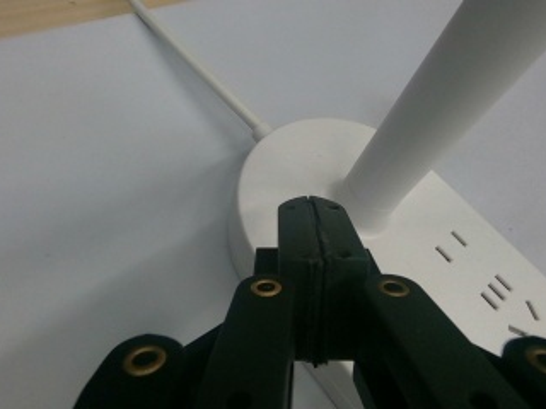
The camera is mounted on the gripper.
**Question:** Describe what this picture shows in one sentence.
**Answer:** A dark gripper with brass-coloured fasteners is positioned over a white device with a round base, an upright post, a cable and socket-like slots, resting on a pale surface.

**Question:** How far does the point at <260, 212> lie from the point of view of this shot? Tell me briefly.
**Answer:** Roughly 14.2 cm from the viewpoint.

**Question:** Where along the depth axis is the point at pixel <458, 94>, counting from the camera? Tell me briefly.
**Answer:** Around 9.2 cm.

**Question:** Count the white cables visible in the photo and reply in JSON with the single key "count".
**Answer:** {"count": 1}

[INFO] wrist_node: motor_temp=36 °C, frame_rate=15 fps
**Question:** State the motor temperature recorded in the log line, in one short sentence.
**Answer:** The motor temperature is 36 °C.

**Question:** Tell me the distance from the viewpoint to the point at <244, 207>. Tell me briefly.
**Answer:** That's 14.2 cm.

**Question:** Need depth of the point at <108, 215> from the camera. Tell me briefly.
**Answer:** The camera is 15.9 cm from the point at <108, 215>.

